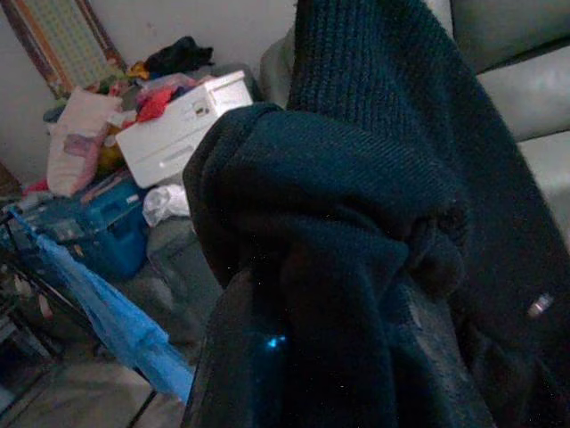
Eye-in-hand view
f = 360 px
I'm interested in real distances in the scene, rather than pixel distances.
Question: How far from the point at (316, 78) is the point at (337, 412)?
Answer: Roughly 6.3 cm in a straight line.

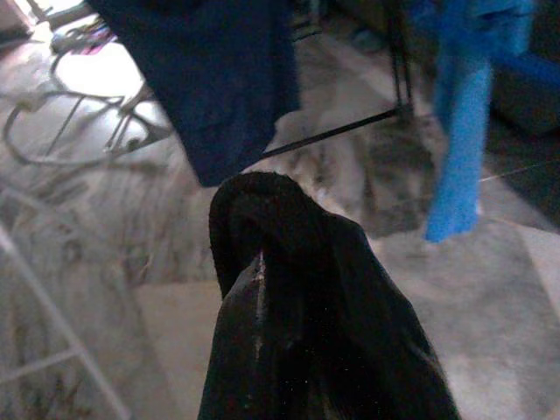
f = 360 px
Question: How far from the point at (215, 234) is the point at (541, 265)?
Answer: Roughly 87.5 cm in a straight line.

